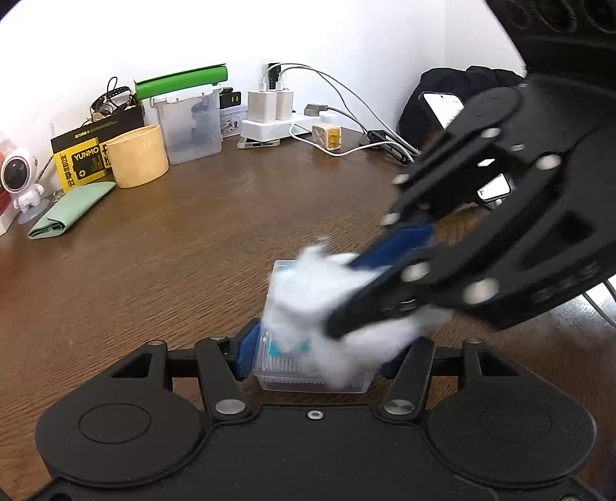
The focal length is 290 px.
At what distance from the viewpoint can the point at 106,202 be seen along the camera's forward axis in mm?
310

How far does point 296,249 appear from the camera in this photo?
22.4 centimetres

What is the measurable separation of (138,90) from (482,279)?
1.487 feet

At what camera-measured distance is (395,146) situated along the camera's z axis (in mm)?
380

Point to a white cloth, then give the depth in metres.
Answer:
(308, 293), 0.109 metres

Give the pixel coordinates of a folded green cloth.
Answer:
(71,210)

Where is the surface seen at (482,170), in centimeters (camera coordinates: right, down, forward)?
(7.4, -3.7, 10.9)

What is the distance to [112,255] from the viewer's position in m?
0.220

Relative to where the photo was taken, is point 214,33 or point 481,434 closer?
point 481,434

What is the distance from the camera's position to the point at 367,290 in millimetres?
102

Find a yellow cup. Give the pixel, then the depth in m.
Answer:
(137, 156), 0.323 m

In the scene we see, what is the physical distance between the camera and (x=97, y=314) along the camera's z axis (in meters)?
0.164

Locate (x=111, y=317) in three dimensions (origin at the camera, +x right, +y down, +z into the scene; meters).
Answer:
(-0.144, 0.044, 0.162)

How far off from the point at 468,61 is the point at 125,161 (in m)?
1.114

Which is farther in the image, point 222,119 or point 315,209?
point 222,119

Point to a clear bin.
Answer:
(191, 123)

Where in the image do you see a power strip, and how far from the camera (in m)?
(270, 127), 0.428 m

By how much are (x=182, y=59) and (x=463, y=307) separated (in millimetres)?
625

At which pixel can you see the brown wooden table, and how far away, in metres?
(173, 262), 0.211 metres

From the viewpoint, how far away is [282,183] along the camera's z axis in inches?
12.84

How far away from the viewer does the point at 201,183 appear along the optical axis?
336 mm

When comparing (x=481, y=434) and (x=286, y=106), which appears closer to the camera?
(x=481, y=434)

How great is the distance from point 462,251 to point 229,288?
15.2cm
